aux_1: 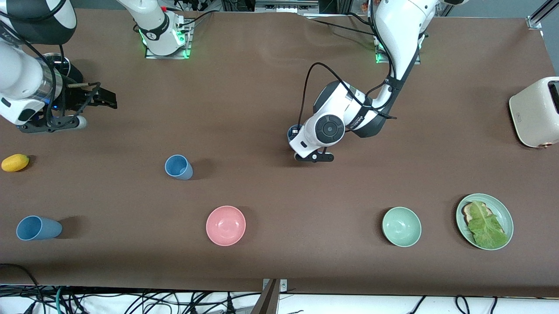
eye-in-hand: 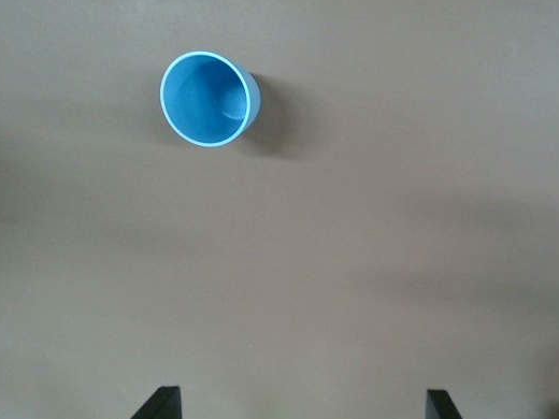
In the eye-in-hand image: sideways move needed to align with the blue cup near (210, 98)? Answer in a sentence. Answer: The TCP must translate sideways to align with the blue cup near (210, 98), by 12.0 centimetres left.
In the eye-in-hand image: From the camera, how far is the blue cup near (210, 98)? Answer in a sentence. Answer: Looking through the camera, the blue cup near (210, 98) is about 44.4 centimetres away.
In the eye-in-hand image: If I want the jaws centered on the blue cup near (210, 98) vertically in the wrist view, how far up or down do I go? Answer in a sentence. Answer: In the gripper's frame, the blue cup near (210, 98) sits relative to its pointing line, up or down, at 18.6 centimetres up.
